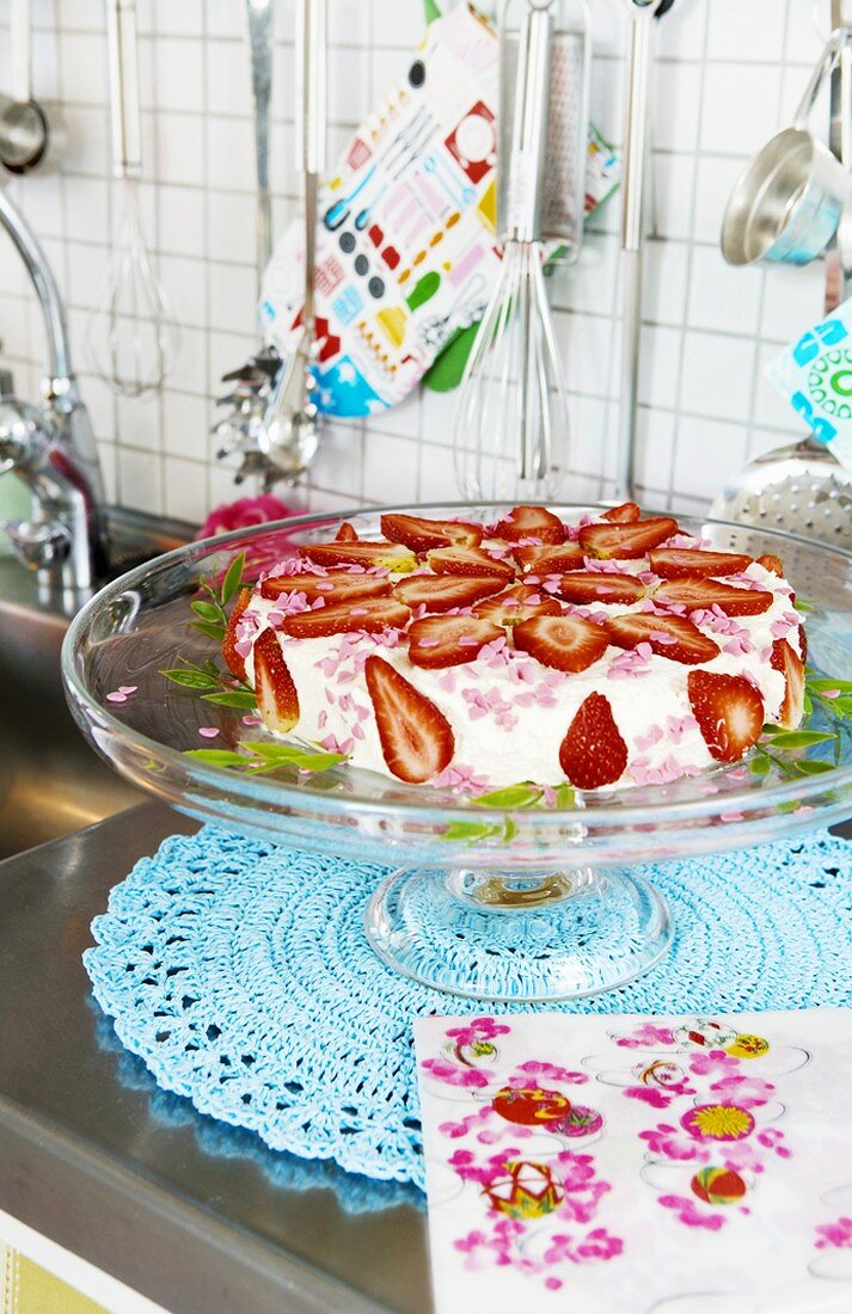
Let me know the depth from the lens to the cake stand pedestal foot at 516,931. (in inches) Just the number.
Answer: 38.1
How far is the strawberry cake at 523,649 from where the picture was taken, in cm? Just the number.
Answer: 90.7
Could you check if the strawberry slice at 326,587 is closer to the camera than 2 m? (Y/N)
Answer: Y
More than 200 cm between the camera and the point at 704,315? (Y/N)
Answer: N
